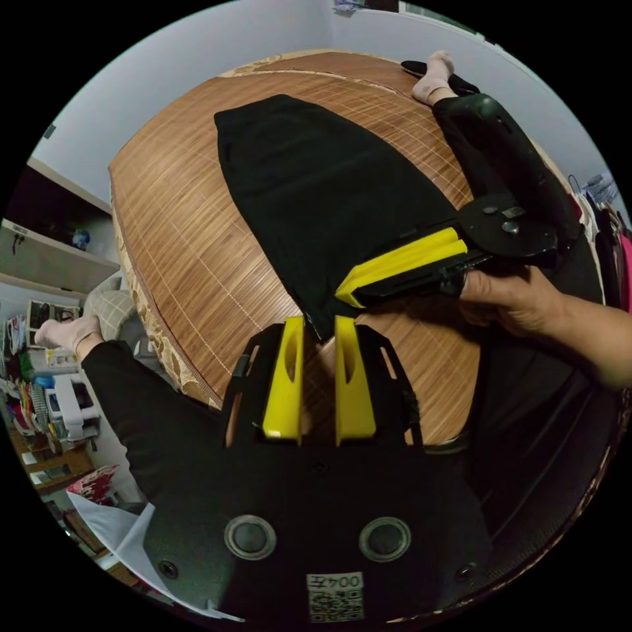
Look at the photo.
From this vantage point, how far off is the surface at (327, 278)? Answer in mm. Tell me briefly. Estimated at 281 millimetres.
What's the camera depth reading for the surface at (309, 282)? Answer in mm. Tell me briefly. 281 millimetres, roughly.
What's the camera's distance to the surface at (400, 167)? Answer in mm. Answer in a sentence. It's roughly 284 millimetres from the lens.
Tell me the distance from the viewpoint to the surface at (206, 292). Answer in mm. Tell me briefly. Estimated at 295 millimetres.
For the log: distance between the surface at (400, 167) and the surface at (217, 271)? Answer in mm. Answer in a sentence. I get 420 millimetres.
